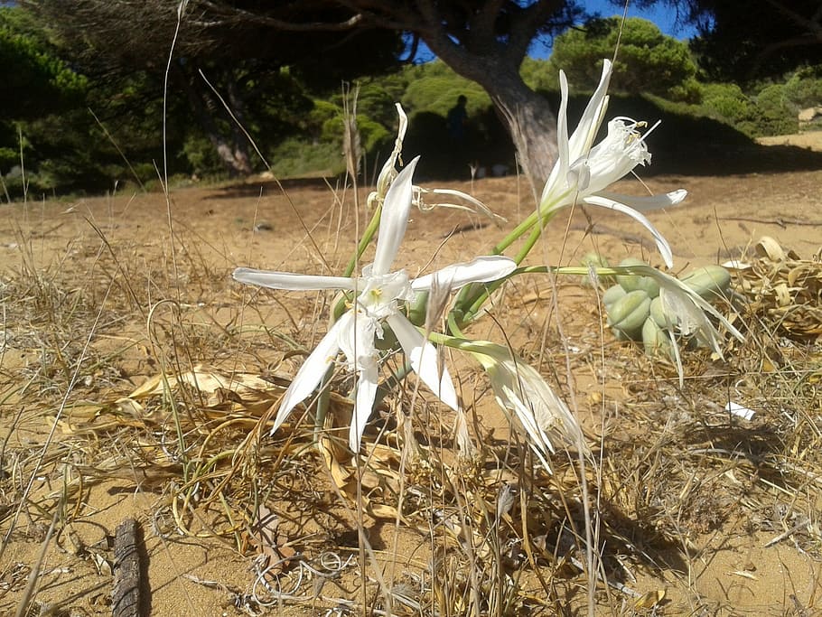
The width of the white flower at <377, 310> is 4.8 inches.
